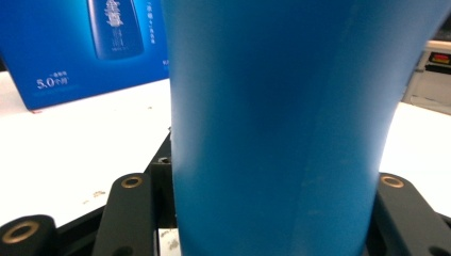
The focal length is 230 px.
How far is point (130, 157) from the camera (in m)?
0.210
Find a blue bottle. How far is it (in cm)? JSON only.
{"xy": [115, 26], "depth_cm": 30.7}
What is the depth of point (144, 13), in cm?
32.4
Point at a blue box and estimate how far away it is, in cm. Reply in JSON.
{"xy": [83, 50], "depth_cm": 29.5}
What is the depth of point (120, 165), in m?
0.199
